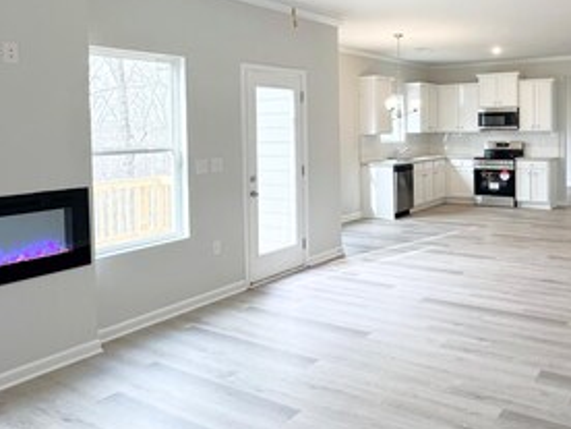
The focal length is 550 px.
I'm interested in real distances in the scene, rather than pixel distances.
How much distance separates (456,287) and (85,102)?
3.32 metres

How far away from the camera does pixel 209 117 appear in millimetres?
4730

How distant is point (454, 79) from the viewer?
1005 cm

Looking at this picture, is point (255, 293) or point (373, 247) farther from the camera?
point (373, 247)

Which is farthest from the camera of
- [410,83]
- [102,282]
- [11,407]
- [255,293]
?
[410,83]

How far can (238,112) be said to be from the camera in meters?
4.97

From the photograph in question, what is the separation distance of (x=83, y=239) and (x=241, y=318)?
4.23 ft

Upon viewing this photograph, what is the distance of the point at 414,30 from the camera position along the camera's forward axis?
6361mm

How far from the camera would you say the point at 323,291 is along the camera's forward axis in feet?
16.6

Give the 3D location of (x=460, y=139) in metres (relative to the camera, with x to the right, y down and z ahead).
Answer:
(3.42, -1.45, 10.18)

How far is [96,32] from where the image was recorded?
397 centimetres

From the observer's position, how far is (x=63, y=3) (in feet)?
12.0

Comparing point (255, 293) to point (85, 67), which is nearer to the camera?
point (85, 67)

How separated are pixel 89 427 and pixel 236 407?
0.71 meters

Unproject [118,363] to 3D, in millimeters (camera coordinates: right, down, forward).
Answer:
(-984, 895, 3883)

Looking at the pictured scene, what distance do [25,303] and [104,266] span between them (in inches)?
22.7

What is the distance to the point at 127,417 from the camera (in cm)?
320

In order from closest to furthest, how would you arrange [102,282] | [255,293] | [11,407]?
[11,407]
[102,282]
[255,293]

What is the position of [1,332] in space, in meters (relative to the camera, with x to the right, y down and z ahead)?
(-1.58, 0.64, 3.67)

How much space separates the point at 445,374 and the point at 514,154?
7.00 m

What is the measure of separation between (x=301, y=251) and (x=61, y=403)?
9.31ft

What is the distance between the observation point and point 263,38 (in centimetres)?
511

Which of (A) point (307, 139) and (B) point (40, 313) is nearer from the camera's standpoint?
(B) point (40, 313)
